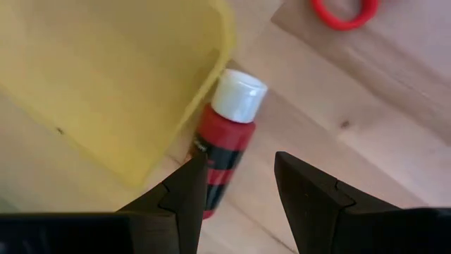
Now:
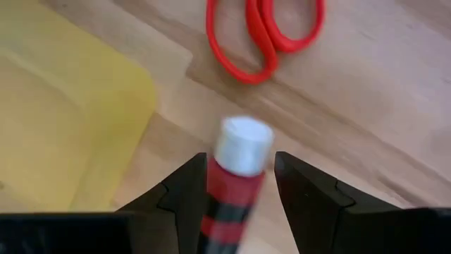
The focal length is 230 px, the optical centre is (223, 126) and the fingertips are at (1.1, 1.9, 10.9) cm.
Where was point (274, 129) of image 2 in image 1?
[356, 84]
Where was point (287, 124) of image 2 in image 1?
[372, 79]
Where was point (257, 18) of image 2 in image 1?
out of view
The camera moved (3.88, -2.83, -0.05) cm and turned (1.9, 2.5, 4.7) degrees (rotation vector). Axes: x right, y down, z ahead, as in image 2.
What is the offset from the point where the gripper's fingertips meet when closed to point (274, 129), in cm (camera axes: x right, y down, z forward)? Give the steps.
Same point in image 1: (356, 84)
Lens distortion: small
Without the rotation = (356, 84) rotated by (-1.9, -2.5, -4.7) degrees = (339, 83)
Parallax in x = 339 - 274 = 65 px
Pixels from centre = 339 - 223 = 116 px
Depth = (focal length × move right - pixels from centre × move ahead) / parallax = (230 × 3.88 - 116 × (-0.05)) / 65 = (892.4 - (-5.8)) / 65 = 898.2 / 65 = 13.8 cm
Right of the camera = (x - centre x) × depth / focal length = (274 - 223) × 13.8 / 230 = 3.1 cm
Down from the camera = (y - centre y) × depth / focal length = (129 - 126) × 13.8 / 230 = 0.2 cm
Offset = (right, down, depth) - fingertips = (3.1, 0.2, 13.8) - (1.1, 1.9, 10.9) = (2.0, -1.7, 2.9) cm
Between the fingers? no
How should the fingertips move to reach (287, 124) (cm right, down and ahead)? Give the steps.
Same point in image 1: (372, 79)
Lens distortion: small
Without the rotation = (372, 79) rotated by (-1.9, -2.5, -4.7) degrees = (353, 77)
Parallax in x = 353 - 287 = 66 px
Pixels from centre = 353 - 223 = 130 px
Depth = (focal length × move right - pixels from centre × move ahead) / parallax = (230 × 3.88 - 130 × (-0.05)) / 66 = (892.4 - (-6.5)) / 66 = 898.9 / 66 = 13.6 cm
Right of the camera = (x - centre x) × depth / focal length = (287 - 223) × 13.6 / 230 = 3.8 cm
Down from the camera = (y - centre y) × depth / focal length = (124 - 126) × 13.6 / 230 = -0.1 cm
Offset = (right, down, depth) - fingertips = (3.8, -0.1, 13.6) - (1.1, 1.9, 10.9) = (2.7, -2.0, 2.7) cm
Between the fingers? no
